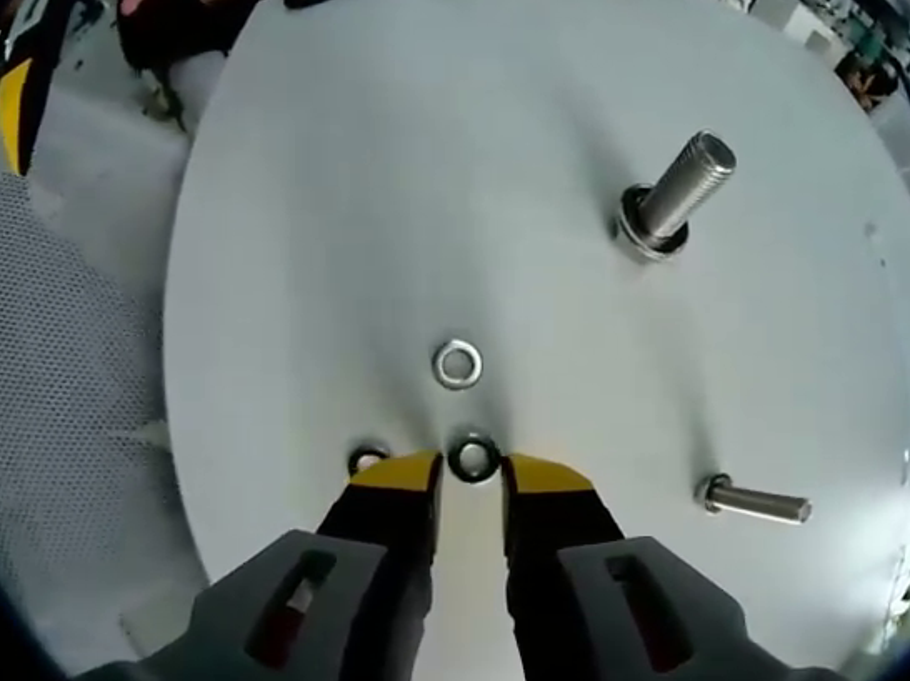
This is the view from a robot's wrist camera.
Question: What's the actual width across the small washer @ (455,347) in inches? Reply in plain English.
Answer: The span of the small washer @ (455,347) from edge to edge is 0.7 in.

